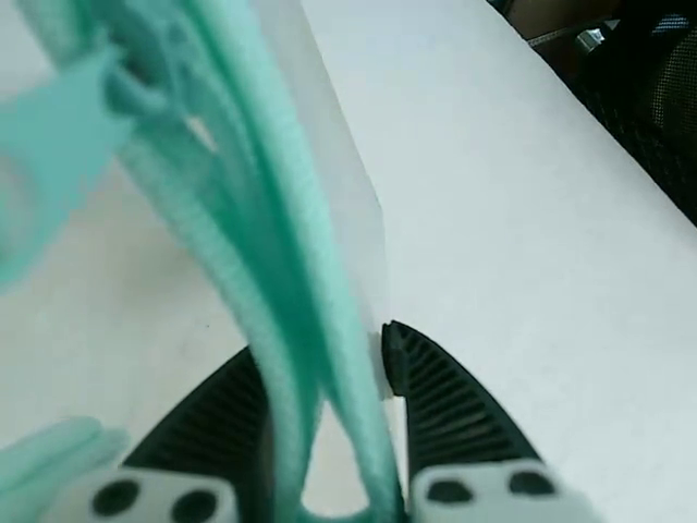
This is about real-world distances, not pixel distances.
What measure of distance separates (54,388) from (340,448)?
153mm

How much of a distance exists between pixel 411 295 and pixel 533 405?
106mm

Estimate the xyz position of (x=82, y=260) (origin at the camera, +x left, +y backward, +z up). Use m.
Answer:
(0.152, -0.289, -0.003)

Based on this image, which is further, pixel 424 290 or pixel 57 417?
pixel 424 290

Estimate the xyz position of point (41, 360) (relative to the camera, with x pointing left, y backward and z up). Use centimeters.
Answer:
(15.7, -25.8, -5.5)

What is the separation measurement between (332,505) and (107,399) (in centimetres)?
13.1

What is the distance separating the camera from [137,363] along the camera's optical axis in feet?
0.91

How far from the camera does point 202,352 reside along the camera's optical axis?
29.0 cm

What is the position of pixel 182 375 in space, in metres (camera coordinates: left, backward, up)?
(0.091, -0.280, -0.068)

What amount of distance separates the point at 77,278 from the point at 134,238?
3.9cm

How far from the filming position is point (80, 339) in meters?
0.27

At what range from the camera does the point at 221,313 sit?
303 millimetres

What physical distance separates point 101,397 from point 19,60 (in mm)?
223

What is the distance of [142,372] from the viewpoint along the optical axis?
27.5 cm

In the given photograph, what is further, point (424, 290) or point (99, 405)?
point (424, 290)

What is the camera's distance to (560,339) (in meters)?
0.36

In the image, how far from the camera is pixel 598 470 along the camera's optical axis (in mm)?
311

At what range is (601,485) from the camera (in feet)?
1.00

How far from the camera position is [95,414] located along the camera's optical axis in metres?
0.25

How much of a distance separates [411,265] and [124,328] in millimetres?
196
